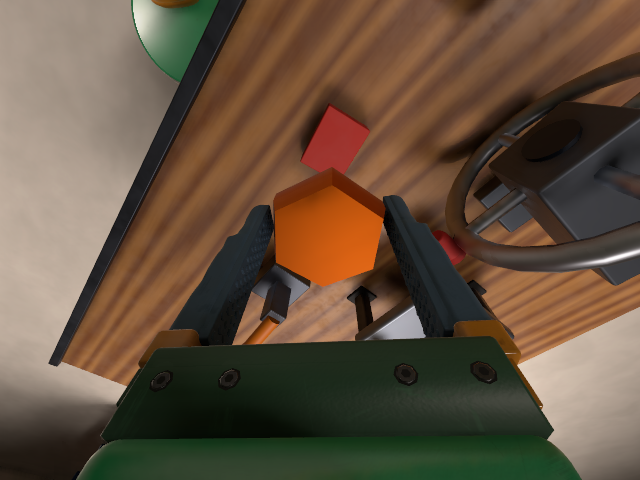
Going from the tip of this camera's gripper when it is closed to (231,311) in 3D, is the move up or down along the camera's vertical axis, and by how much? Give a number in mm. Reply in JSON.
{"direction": "down", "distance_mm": 44}

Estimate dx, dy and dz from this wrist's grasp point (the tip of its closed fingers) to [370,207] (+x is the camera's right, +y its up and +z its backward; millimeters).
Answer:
(21, -1, 32)

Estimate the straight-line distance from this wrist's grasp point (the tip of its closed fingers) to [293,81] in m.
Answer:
0.316

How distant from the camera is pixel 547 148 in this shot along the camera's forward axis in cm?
28.0

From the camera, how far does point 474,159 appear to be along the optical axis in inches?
16.11

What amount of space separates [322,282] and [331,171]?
0.212 ft

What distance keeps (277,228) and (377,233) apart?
2.07 inches

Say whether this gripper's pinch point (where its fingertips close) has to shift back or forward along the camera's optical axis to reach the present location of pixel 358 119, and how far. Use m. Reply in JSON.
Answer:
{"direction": "forward", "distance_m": 0.250}

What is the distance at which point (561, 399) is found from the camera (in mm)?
2327

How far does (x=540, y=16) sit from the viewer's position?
0.347m

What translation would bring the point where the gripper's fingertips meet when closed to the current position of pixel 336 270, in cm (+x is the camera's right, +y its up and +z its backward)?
(0.5, -3.5, 1.4)

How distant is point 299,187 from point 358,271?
0.058m

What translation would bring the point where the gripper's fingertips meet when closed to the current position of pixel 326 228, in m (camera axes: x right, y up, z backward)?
(-0.001, -0.011, 0.028)

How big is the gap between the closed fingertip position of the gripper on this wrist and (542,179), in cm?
24.7

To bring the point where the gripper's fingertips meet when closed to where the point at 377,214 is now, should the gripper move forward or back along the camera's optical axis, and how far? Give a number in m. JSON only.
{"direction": "back", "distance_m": 0.033}

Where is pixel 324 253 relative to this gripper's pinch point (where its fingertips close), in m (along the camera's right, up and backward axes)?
(-0.002, -0.025, 0.020)

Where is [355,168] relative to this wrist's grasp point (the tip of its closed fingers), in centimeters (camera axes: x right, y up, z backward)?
(5.7, 10.6, -29.1)

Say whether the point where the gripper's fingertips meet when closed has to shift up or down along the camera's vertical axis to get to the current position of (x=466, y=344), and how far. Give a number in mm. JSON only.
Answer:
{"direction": "down", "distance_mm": 40}

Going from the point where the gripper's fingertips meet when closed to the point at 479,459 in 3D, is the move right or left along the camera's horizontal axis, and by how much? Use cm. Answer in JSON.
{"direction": "right", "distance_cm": 2.0}

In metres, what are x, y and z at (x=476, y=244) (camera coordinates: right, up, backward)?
(0.183, -0.005, -0.311)
